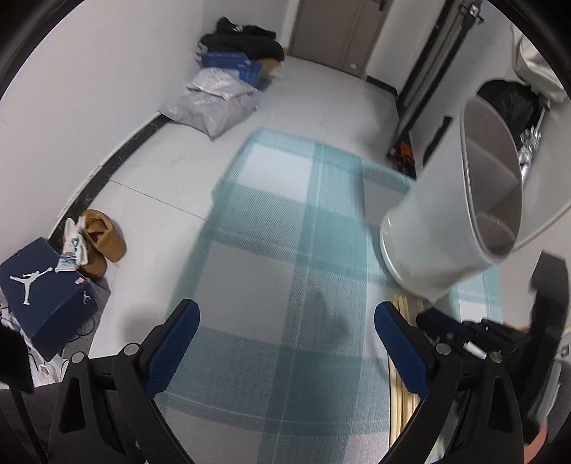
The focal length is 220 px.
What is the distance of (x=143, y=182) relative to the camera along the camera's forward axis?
0.695m

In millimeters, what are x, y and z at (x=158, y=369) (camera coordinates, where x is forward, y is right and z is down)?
(61, -46, 46)

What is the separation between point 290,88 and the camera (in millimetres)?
1243

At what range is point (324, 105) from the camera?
1193 mm

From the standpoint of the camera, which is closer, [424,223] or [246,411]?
[246,411]

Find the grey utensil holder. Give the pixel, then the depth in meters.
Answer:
(445, 228), 0.129 meters

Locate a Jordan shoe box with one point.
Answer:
(46,292)

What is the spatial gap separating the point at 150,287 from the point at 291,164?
0.536 metres

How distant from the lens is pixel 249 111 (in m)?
0.955

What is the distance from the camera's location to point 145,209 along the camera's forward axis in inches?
25.43

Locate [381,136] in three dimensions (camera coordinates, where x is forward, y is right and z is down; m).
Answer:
(1.142, 0.594, -0.660)

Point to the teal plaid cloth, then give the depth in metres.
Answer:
(271, 221), 0.206 metres

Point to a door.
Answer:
[335, 32]

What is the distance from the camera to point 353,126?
112.5 cm

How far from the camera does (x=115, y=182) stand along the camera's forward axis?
672 mm

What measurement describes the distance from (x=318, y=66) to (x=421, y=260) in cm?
238.1

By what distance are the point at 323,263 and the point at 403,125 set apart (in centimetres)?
111.4

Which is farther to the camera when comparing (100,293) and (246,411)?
(100,293)

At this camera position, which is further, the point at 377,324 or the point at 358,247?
the point at 358,247

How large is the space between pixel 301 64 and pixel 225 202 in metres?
2.224

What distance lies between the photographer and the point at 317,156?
0.268 m
